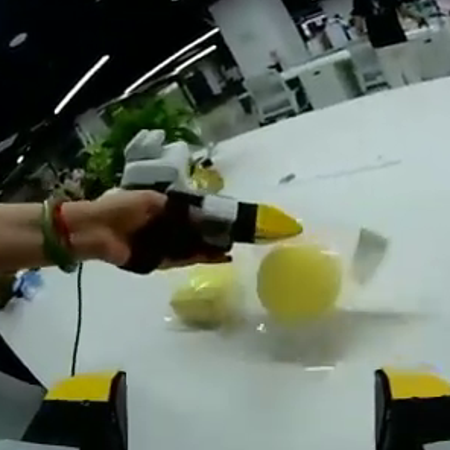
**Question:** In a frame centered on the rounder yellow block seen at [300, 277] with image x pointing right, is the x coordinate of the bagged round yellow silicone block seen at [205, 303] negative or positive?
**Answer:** negative

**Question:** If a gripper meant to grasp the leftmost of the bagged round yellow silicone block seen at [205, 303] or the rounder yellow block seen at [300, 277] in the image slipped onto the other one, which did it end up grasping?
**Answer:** the rounder yellow block

